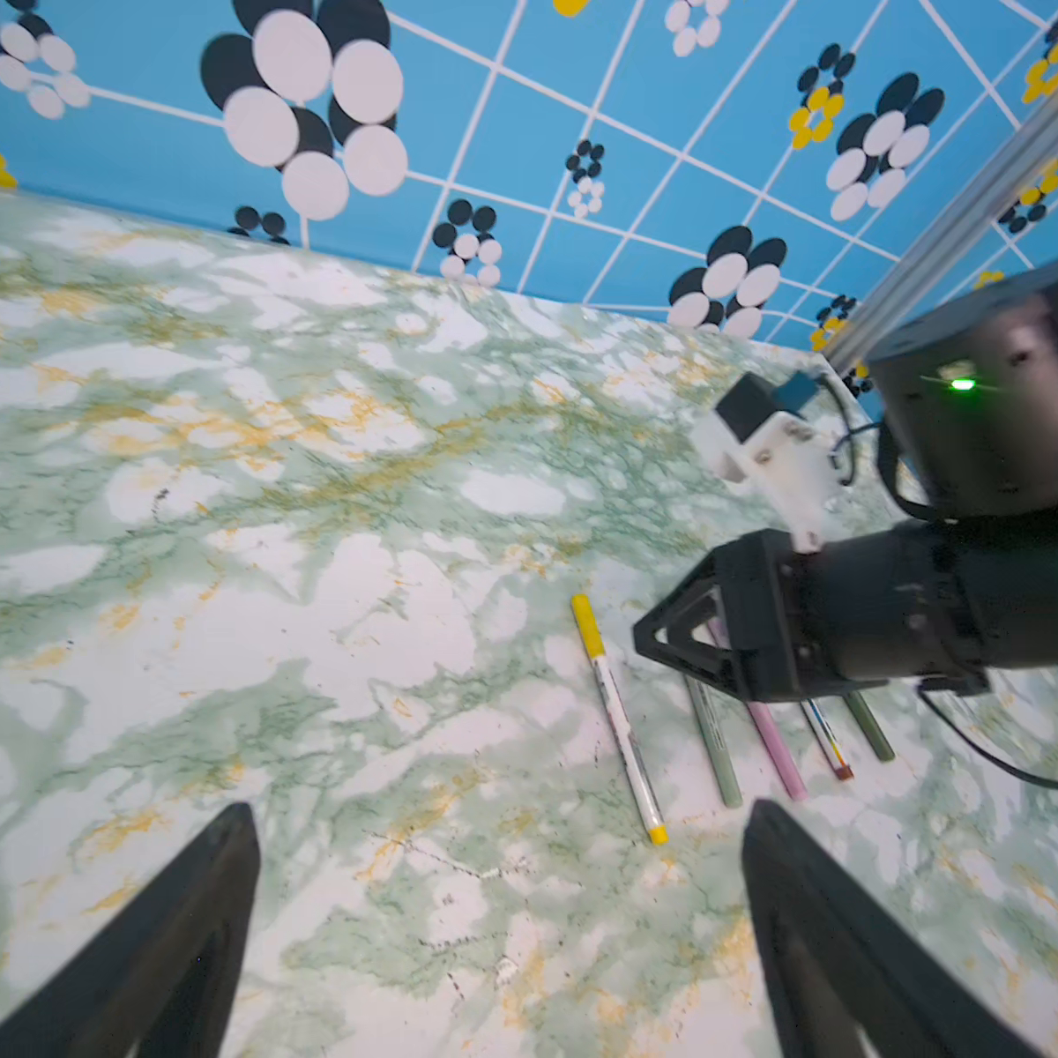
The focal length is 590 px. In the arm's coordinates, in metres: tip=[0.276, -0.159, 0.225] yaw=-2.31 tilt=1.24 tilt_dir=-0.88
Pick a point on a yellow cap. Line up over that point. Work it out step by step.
Yellow cap: pixel (581, 600)
Spot straight below the gripper: (294, 981)
Offset right in the image ~ 0.143 m
Offset up in the image ~ 0.191 m
Image right, in the arm's axes = (cos(yaw), sin(yaw)) = (cos(-2.31), sin(-2.31)) = (-0.674, -0.739)
Image up, in the arm's axes = (-sin(yaw), cos(yaw)) = (0.739, -0.674)
Move = offset right * image right + offset up * image up = 0.143 * (-0.674, -0.739) + 0.191 * (0.739, -0.674) = (0.045, -0.234) m
Goal = tip + move = (0.276, -0.159) + (0.045, -0.234) = (0.321, -0.393) m
Length of the move = sqrt(0.045**2 + (-0.234)**2) = 0.238 m
Already lined up (within 0.02 m)? 0.238 >= 0.02, so no
